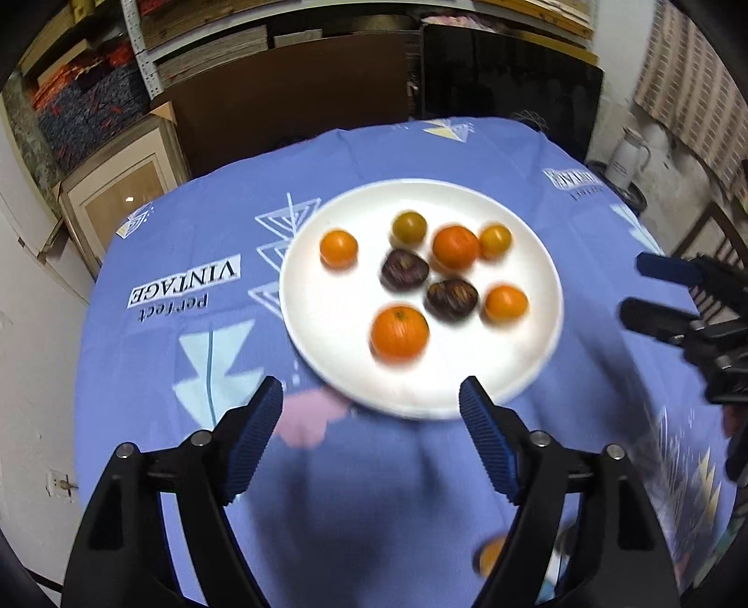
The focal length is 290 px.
Measured across, the big orange comes to 0.04 m.
The distance separating the big orange seen at [400, 335] and the plate seen at [538, 356] is roughly 0.11 m.
Of the big orange and the cloth, the camera is farther from the cloth.
